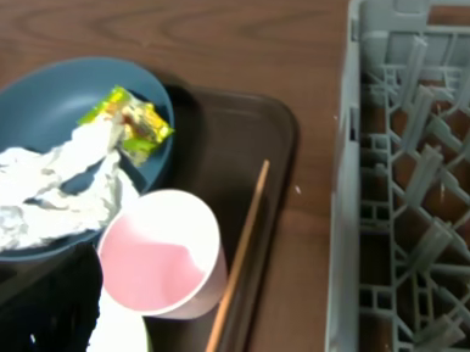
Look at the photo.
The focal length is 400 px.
With respect to the pinkish-white cup seen at (161, 242), the wooden chopstick seen at (245, 238) is positioned to the right in the frame.
The gripper lines up with the dark-blue bowl-plate seen at (28, 116) by moving to the left.
The pinkish-white cup seen at (161, 242) is the target; the vertical direction the dark-blue bowl-plate seen at (28, 116) needs to travel in the image is down.
